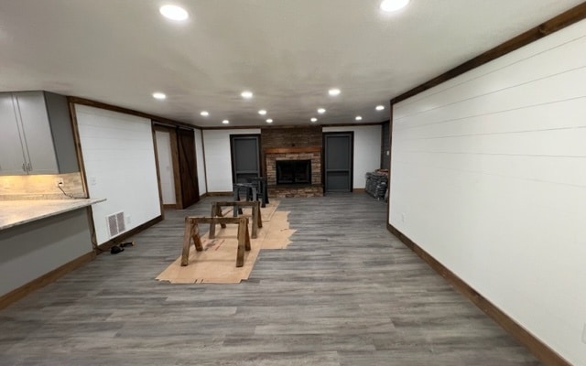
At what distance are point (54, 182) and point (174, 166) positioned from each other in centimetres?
278

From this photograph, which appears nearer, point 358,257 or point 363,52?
point 363,52

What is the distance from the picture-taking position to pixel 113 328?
6.53 ft

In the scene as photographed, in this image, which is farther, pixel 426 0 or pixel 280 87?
pixel 280 87

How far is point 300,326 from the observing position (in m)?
1.97

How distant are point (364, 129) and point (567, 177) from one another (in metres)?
6.20

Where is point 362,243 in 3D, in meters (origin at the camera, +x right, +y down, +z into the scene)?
(1.07, 0.95, 3.63)

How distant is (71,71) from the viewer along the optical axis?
2184mm

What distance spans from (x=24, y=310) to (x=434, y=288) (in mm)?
4086

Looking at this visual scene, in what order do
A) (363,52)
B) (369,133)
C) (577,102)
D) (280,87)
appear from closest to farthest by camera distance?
(577,102), (363,52), (280,87), (369,133)

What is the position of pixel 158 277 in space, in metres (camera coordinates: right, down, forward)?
(-1.60, 1.13, 2.78)

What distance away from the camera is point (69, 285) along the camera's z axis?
270 centimetres

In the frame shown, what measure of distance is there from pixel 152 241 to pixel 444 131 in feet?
14.9

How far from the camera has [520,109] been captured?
1.73m

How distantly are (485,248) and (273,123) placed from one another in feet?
18.9

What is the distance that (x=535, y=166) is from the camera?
1.64 metres

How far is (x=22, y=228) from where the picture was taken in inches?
98.1

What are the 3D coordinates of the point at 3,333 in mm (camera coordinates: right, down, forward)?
(-2453, 1275, 1979)

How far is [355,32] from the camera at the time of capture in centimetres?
158

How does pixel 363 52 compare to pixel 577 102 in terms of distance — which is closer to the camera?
pixel 577 102

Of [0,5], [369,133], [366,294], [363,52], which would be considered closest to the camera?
[0,5]

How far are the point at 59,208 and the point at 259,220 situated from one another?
2.72m

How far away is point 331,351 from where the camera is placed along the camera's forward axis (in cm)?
171
